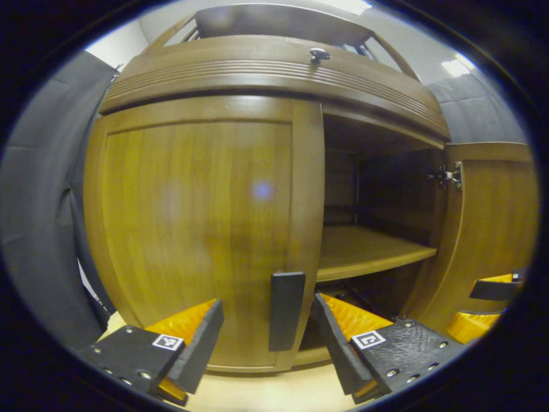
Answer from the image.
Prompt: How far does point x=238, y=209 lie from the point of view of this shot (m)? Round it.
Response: Around 0.17 m.

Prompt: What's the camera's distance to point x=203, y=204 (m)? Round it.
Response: Around 0.17 m.

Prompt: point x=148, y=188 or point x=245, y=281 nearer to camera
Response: Point x=148, y=188.

